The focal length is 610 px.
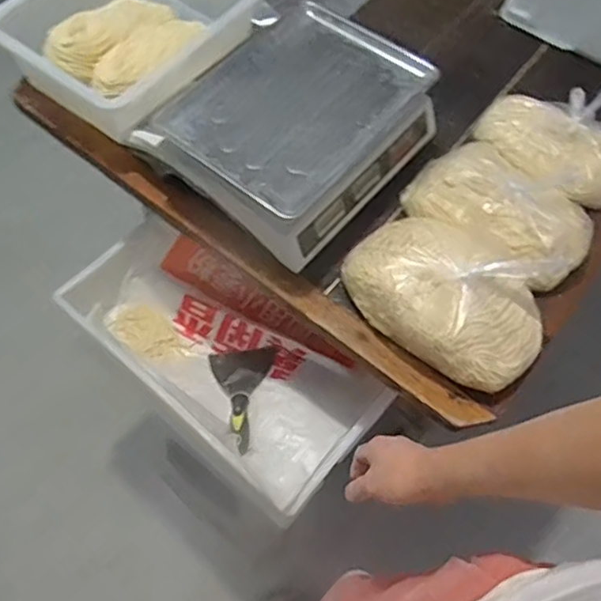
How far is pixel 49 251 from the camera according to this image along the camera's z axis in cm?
228.6

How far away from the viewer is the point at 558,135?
93.1 centimetres

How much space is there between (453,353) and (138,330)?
571 mm

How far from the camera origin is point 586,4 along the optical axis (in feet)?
3.403

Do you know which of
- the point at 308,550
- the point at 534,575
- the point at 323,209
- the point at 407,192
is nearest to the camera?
the point at 534,575

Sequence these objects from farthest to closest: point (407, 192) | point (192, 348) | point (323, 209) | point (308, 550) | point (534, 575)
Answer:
point (308, 550), point (192, 348), point (407, 192), point (323, 209), point (534, 575)

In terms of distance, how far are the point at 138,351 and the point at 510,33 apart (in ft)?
2.816

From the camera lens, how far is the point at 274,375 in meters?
1.012

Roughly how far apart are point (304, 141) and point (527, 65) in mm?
516

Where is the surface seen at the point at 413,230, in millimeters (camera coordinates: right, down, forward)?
(147, -91, 808)

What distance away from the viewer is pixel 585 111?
92.0 centimetres

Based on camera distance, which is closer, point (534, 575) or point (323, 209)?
point (534, 575)

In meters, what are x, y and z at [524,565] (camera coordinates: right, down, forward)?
(0.215, 0.255, 0.593)

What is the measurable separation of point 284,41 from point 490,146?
34.1cm

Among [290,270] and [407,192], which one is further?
[407,192]

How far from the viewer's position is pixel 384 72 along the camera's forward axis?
872mm

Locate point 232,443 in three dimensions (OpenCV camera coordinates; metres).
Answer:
(-0.101, 0.210, 0.888)

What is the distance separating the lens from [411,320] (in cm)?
73.7

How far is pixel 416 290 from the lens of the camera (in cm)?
74.5

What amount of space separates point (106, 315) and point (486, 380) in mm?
653

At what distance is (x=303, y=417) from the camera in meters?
0.933

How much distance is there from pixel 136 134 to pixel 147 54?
0.163 m

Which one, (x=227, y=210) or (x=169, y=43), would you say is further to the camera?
(x=169, y=43)
